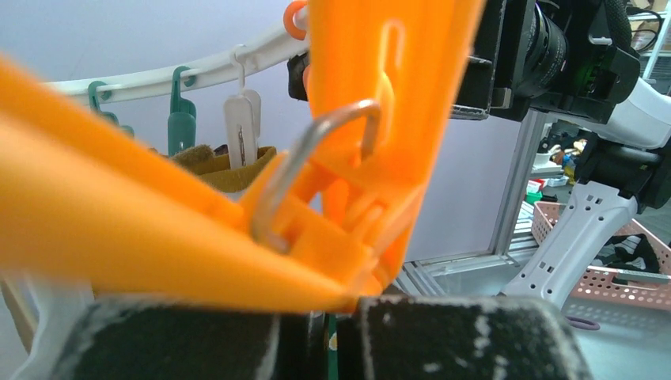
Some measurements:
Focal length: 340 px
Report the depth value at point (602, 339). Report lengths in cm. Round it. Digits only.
58

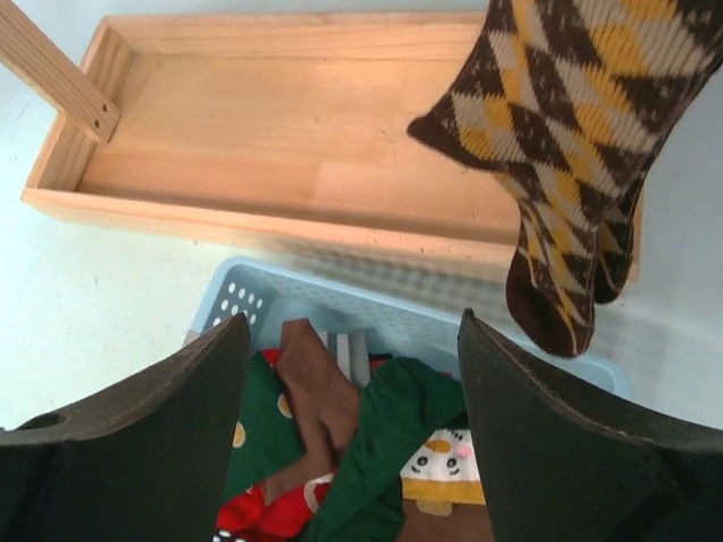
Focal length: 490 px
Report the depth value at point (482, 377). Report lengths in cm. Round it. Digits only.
12

